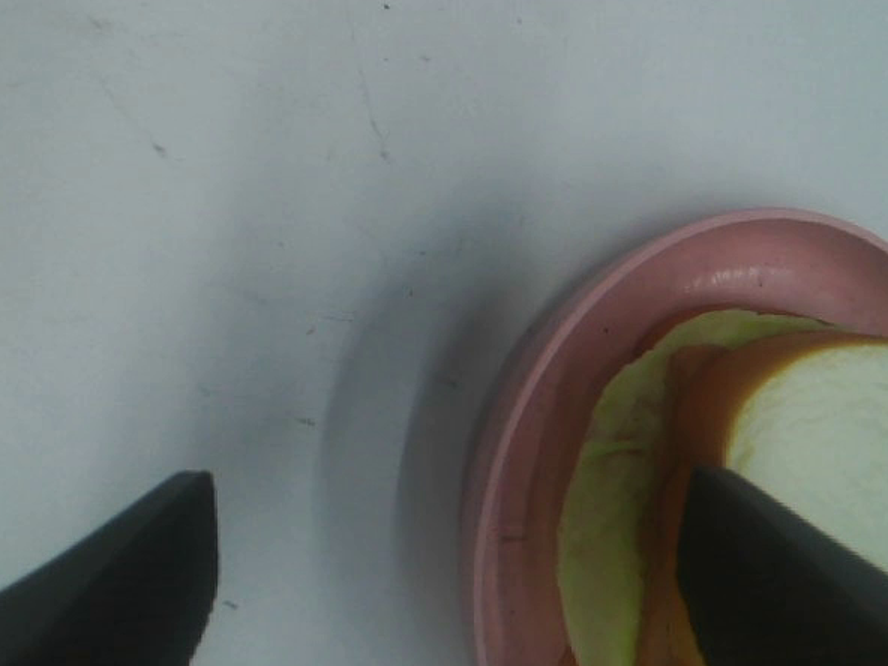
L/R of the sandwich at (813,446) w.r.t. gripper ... right
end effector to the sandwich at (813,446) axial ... 8 cm
